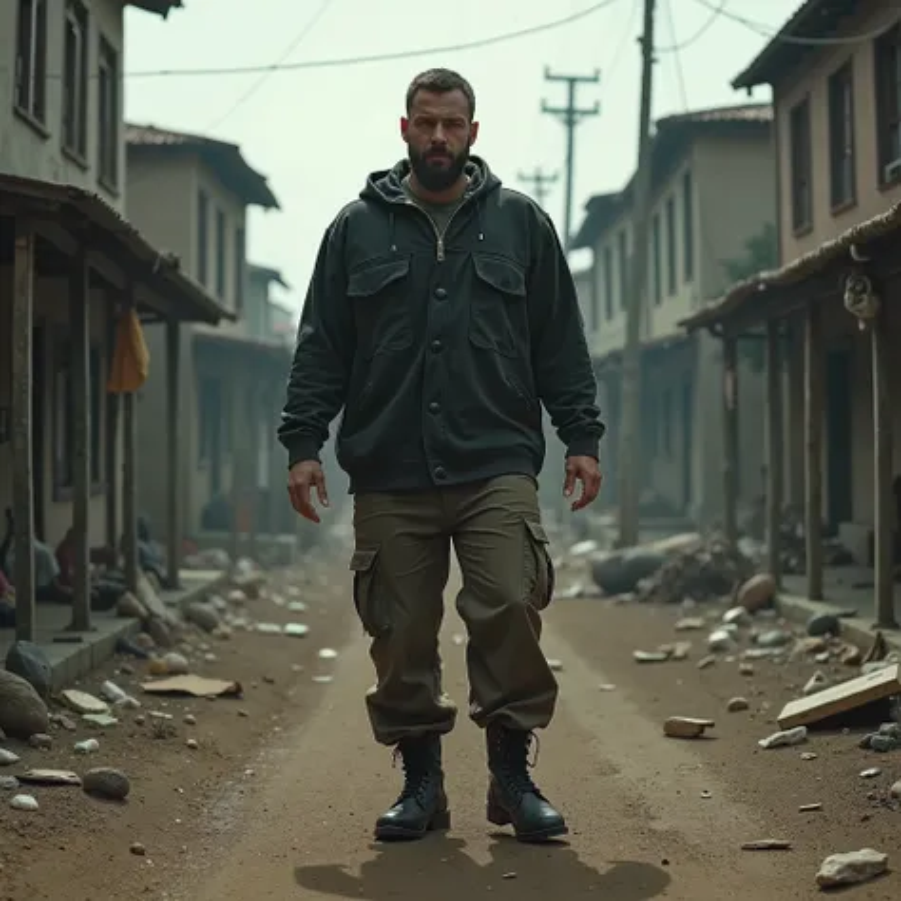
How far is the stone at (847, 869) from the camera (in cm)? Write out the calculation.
Endpoints: (815, 875), (888, 861)
True span ≈ 20.9 cm
Span in the image = √((888 - 815)² + (875 - 861)²) = 74 px
Focal length ≈ 1590 px
Distance from the camera = focal length · true span / span in the image = 1590 · 20.9 / 74 = 449.1 cm
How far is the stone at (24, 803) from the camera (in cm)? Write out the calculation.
Endpoints: (9, 800), (38, 805)
True span ≈ 10.3 cm
Span in the image = √((38 - 9)² + (805 - 800)²) = 29 px
Distance from the camera = focal length · true span / span in the image = 1590 · 10.3 / 29 = 564.7 cm
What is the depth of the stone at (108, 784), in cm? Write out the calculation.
Endpoints: (81, 784), (130, 784)
True span ≈ 18.1 cm
Span in the image = 130 - 81 = 49 px
Distance from the camera = focal length · true span / span in the image = 1590 · 18.1 / 49 = 587.3 cm
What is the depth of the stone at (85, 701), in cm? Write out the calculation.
Endpoints: (61, 691), (109, 713)
True span ≈ 26.8 cm
Span in the image = √((109 - 61)² + (713 - 691)²) = 53 px
Distance from the camera = focal length · true span / span in the image = 1590 · 26.8 / 53 = 804.0 cm
